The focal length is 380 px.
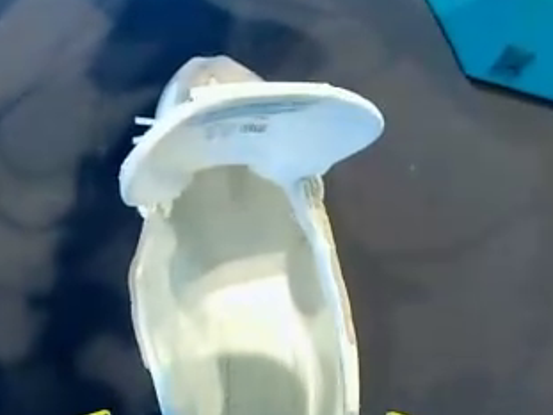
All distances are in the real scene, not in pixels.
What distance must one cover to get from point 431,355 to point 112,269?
0.745 feet

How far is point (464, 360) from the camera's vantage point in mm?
228

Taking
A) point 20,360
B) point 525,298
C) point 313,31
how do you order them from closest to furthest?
point 20,360 → point 525,298 → point 313,31

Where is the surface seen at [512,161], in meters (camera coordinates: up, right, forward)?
(0.054, 0.221, 0.303)

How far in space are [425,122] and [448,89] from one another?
0.194ft

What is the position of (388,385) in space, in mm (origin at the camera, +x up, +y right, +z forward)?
(-113, 76, 218)

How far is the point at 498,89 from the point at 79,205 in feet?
1.354

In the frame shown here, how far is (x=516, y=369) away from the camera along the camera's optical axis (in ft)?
0.746

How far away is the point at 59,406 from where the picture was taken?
19.4 cm

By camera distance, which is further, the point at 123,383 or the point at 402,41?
the point at 402,41

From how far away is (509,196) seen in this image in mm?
286

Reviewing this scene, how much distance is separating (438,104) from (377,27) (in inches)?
4.23

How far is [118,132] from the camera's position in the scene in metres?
0.279

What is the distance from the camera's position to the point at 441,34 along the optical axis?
0.364m

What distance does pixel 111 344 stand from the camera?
21.5 centimetres

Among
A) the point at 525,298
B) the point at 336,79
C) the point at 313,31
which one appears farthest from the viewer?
the point at 313,31

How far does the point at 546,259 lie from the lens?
26.7 centimetres

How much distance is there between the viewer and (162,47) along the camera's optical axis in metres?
0.321

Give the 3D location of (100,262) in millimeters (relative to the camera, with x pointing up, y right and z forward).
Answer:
(-34, -121, 236)

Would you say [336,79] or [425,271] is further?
[336,79]

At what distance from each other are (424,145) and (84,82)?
0.301 metres

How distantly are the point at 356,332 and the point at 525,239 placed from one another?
17.8cm

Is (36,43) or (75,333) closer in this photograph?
(75,333)
